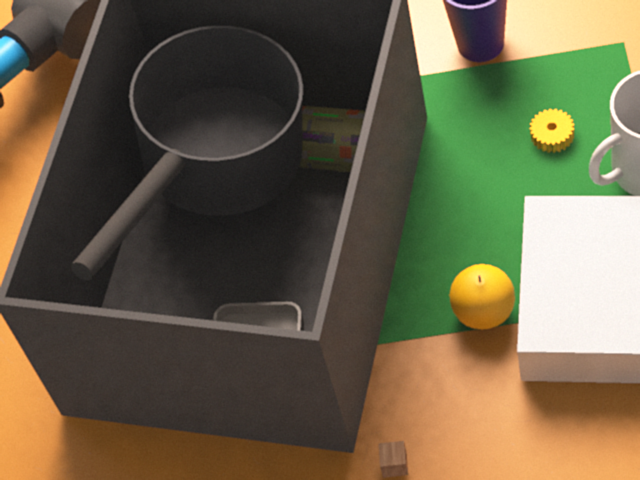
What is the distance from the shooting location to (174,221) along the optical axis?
6.088 feet

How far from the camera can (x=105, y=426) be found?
173.9 cm

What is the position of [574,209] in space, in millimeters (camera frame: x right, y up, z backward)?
(250, 30, -1723)

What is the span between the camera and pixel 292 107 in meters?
1.799

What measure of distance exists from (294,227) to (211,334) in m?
0.319

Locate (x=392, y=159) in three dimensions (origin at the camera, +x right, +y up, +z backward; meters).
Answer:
(0.071, 0.079, -1.724)

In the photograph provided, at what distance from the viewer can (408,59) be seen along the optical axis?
175.3 centimetres

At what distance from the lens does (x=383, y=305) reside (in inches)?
68.93

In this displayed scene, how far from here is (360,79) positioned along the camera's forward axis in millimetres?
1837

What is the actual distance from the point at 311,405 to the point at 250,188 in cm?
24.2

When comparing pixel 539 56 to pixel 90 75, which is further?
pixel 539 56

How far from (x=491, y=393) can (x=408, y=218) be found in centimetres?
22.2

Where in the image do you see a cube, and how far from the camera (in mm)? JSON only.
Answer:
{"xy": [393, 459], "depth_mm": 1645}

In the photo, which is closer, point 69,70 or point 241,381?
point 241,381

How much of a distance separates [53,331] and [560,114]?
0.592 metres

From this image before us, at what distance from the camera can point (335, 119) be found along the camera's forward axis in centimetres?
181.5

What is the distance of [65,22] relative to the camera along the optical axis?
1908mm

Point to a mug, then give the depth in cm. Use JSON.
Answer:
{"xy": [622, 138], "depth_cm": 172.4}

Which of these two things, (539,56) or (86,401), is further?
(539,56)
